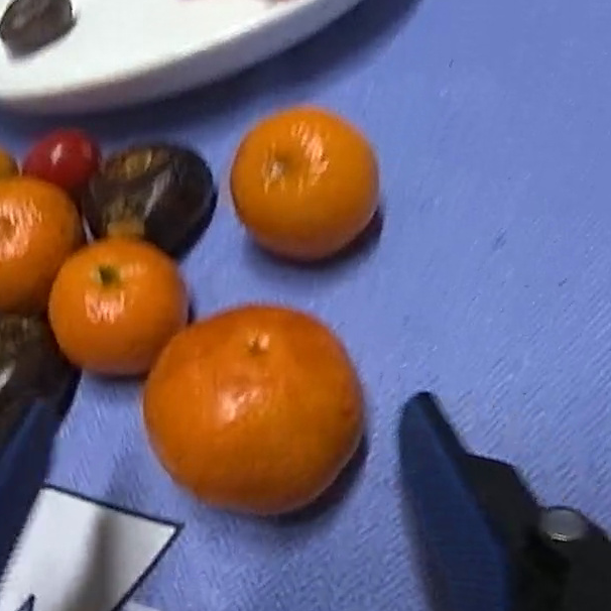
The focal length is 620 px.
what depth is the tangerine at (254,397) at 11.2 centimeters
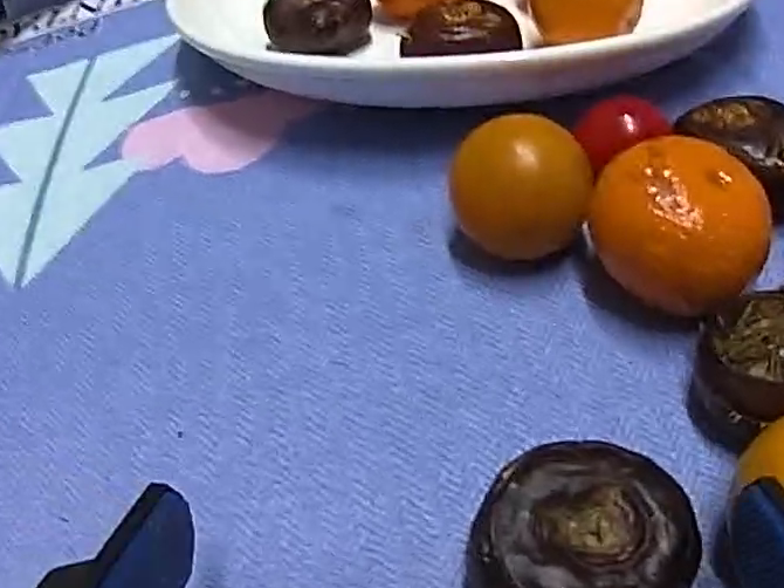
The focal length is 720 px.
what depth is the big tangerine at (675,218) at 15.4 centimeters
